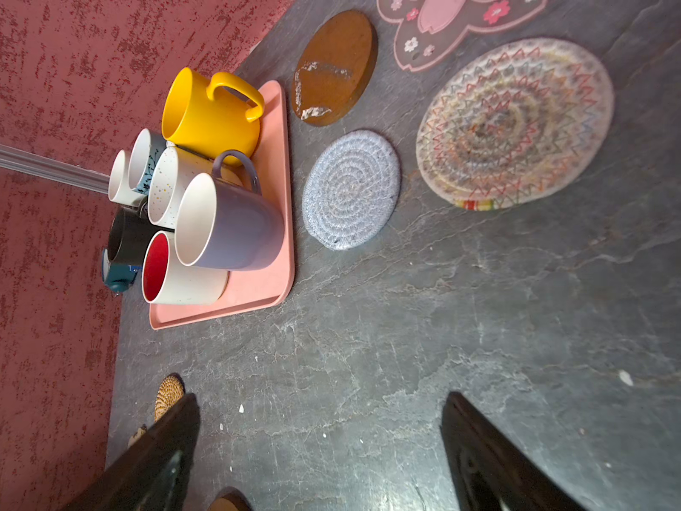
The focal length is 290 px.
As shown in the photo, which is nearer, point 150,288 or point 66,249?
point 150,288

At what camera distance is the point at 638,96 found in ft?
0.535

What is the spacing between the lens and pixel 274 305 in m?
0.316

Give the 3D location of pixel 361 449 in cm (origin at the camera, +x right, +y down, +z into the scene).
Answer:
(1.6, 14.1, 23.1)

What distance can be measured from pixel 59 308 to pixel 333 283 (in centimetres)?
72.8

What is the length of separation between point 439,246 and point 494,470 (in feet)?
0.518

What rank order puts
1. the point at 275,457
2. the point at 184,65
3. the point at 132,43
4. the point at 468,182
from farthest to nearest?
the point at 184,65
the point at 132,43
the point at 275,457
the point at 468,182

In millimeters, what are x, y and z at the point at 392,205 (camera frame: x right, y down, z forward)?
(41, -38, 237)

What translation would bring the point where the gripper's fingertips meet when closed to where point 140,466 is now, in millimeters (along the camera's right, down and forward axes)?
(-37, -2, -31)

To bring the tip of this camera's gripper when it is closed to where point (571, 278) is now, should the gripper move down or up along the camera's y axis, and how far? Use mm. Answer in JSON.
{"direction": "up", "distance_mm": 37}

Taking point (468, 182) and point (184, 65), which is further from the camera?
point (184, 65)

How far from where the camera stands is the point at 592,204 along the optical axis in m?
0.168

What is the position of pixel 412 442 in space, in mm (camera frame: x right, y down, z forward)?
(49, 122, 209)

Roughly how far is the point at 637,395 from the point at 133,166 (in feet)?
1.751

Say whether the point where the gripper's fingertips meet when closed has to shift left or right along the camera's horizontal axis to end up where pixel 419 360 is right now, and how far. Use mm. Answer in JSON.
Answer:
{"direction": "right", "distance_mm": 65}

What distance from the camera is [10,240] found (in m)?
0.565

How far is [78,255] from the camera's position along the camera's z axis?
65.5cm

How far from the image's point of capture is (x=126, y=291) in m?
0.651

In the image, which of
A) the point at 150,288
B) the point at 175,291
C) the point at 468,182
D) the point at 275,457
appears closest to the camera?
the point at 468,182

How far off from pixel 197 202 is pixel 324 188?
141 millimetres

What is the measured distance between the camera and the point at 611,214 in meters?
0.163

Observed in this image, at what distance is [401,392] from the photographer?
218mm

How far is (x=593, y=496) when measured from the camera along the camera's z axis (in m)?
0.154

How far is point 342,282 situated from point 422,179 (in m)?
0.106

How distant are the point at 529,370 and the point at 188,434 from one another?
178 mm

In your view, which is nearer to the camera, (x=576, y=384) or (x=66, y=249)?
(x=576, y=384)

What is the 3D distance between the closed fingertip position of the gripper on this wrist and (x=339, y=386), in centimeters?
16.5
